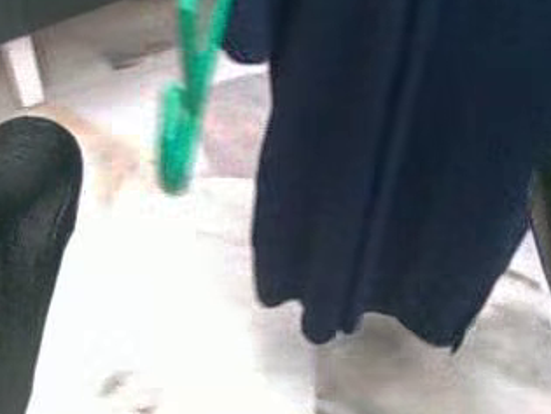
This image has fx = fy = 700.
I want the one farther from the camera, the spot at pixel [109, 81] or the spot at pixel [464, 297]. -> The spot at pixel [109, 81] is further.
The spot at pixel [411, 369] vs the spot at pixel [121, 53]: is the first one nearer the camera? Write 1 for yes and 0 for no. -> 1
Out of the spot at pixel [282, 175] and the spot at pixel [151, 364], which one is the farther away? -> My answer is the spot at pixel [151, 364].
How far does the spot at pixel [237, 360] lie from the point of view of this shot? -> The depth is 849 mm.
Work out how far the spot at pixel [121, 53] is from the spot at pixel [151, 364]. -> 557 mm or so.
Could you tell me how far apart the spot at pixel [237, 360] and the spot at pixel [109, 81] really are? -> Best guess: 519 mm.
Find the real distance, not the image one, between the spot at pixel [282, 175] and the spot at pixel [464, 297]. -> It's about 230 mm.
